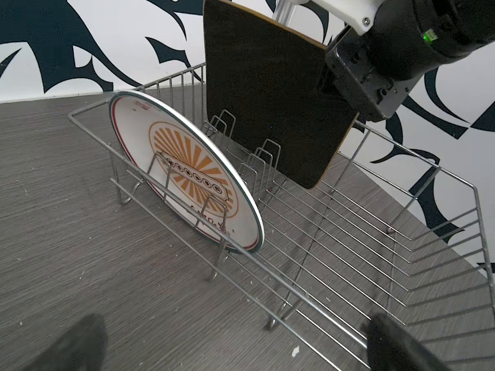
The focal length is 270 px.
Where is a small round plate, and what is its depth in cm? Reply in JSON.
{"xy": [158, 136], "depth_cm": 28.7}
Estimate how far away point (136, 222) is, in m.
0.347
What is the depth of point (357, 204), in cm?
49.6
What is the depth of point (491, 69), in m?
0.441
